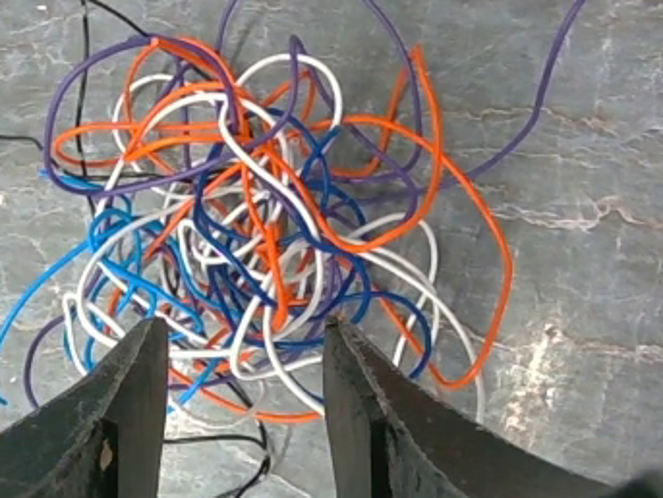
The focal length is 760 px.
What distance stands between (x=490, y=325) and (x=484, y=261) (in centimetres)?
2.0

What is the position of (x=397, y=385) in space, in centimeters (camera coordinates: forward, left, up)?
(10.9, -0.9, -1.9)

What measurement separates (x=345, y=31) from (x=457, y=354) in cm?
11.1

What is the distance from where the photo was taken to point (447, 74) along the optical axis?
0.245 m

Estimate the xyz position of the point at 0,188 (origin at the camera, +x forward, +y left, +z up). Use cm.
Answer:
(27.1, 12.3, 2.3)

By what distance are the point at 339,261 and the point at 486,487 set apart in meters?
0.144

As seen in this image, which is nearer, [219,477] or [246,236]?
[246,236]

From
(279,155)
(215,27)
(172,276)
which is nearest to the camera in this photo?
(279,155)

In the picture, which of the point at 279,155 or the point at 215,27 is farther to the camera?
the point at 215,27

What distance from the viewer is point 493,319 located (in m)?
0.240

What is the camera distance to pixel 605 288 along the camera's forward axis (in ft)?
0.776

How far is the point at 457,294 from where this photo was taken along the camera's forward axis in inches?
9.60

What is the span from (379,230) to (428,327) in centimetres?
4.1

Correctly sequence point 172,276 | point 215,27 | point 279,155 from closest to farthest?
point 279,155 < point 172,276 < point 215,27

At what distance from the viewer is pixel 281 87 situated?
0.247 metres

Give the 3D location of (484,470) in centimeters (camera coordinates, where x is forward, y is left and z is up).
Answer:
(7.9, -1.5, -2.2)

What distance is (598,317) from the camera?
23.7 centimetres

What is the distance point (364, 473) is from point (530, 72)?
0.176 meters

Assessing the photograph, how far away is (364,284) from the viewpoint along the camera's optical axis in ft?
0.737

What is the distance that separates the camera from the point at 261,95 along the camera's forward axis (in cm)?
25.5

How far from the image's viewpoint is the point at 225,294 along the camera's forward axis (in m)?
0.222

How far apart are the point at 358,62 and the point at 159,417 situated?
15.4 cm

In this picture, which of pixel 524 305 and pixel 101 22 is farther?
pixel 101 22
